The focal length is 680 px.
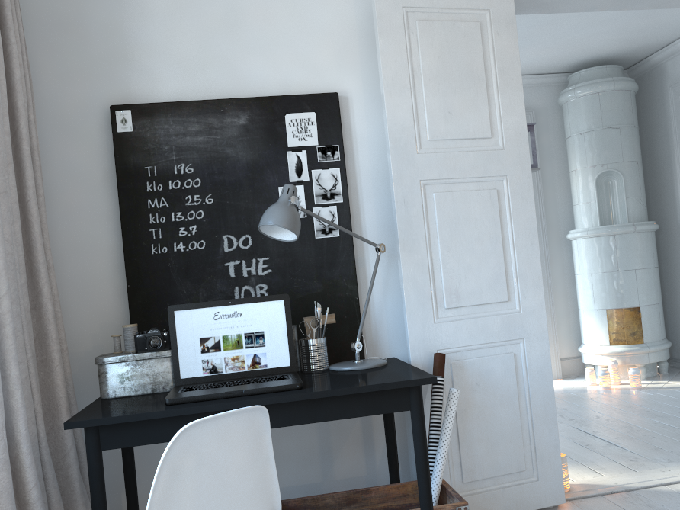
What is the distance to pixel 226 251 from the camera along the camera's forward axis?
2.83 metres

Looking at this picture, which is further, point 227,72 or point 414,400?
point 227,72

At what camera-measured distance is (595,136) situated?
19.2 ft

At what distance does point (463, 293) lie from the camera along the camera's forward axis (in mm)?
2872

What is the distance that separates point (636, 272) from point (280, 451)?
13.2 ft

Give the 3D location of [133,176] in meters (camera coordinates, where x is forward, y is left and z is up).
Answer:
(2.79, 0.85, 0.32)

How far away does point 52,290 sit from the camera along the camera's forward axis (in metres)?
2.64

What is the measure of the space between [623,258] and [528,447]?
3306 millimetres

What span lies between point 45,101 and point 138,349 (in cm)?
115

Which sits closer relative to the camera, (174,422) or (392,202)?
(174,422)

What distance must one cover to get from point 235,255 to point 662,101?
4815 mm

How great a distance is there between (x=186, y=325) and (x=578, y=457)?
94.1 inches

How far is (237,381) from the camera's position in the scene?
2.41m

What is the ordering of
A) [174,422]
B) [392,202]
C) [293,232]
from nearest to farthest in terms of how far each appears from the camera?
[174,422] → [293,232] → [392,202]

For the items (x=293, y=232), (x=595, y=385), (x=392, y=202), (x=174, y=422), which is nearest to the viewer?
(x=174, y=422)

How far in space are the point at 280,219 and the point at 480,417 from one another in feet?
4.09

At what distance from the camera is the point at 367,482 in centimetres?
291

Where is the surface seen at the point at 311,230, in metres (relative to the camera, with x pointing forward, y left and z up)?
(2.88, 0.12, 0.10)

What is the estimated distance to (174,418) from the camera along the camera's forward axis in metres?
2.12

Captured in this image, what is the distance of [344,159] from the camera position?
2.91 m

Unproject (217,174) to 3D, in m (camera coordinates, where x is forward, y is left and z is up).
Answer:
(2.84, 0.51, 0.33)

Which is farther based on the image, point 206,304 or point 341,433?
point 341,433

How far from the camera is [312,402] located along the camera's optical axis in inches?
85.8
